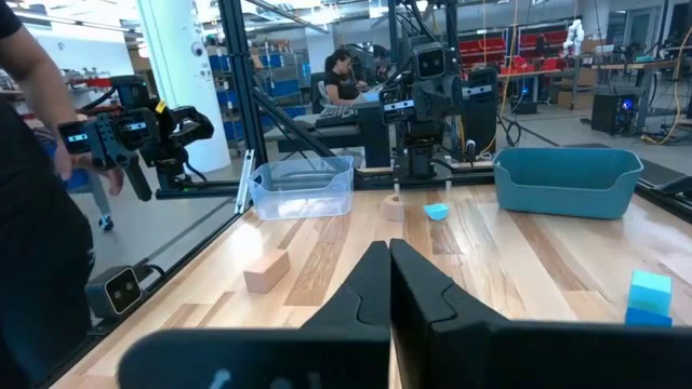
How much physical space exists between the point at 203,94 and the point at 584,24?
188.91 inches

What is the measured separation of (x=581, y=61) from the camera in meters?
4.416

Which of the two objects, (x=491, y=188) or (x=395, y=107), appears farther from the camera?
(x=491, y=188)

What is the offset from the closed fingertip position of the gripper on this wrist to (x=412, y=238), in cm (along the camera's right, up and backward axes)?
(8.4, -4.1, -42.9)

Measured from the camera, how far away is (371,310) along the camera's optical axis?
0.065 m

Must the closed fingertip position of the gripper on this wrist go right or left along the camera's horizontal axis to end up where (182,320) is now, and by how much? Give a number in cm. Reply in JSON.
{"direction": "left", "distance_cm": 20.4}

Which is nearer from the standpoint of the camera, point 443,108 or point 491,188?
point 443,108

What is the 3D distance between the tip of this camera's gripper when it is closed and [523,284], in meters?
0.354

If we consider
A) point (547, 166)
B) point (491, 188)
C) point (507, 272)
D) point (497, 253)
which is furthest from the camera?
point (491, 188)

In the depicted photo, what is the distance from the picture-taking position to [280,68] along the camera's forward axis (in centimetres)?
468.1

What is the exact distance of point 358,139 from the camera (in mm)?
1192

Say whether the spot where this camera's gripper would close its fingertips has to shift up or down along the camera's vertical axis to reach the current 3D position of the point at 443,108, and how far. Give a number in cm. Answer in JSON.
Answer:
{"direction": "up", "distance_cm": 15.3}

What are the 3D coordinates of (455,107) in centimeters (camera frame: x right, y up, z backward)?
(15.8, 13.8, -52.7)

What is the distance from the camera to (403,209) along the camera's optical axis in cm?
59.7

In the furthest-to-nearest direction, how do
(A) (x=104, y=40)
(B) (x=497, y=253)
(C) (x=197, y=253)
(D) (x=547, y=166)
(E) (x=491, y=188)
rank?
(A) (x=104, y=40)
(E) (x=491, y=188)
(D) (x=547, y=166)
(C) (x=197, y=253)
(B) (x=497, y=253)

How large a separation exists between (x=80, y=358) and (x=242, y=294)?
0.561 feet

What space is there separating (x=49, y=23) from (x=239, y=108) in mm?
4675

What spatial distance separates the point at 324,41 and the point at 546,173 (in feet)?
14.343

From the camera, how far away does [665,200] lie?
1.759 ft

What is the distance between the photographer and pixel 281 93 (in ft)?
15.677

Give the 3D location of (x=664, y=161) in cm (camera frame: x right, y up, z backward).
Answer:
(292.0, 35.4, -323.8)

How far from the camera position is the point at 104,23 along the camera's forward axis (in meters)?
4.120

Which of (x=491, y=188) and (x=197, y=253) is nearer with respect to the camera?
(x=197, y=253)

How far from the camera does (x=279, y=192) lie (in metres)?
0.651

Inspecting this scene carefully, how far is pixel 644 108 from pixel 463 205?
4.789 metres

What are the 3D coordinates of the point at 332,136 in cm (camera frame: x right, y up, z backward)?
(-5.9, 21.0, -117.5)

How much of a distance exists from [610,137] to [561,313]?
476.1 cm
